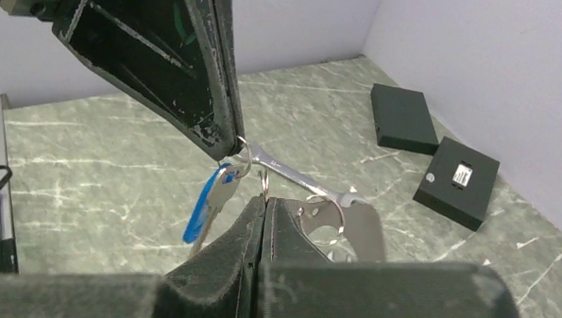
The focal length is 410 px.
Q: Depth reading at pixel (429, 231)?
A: 579mm
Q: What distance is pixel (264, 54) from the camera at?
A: 816mm
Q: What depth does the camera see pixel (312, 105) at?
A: 753mm
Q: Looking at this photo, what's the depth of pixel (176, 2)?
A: 161mm
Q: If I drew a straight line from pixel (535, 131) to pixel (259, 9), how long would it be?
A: 503mm
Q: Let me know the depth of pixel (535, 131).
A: 631mm
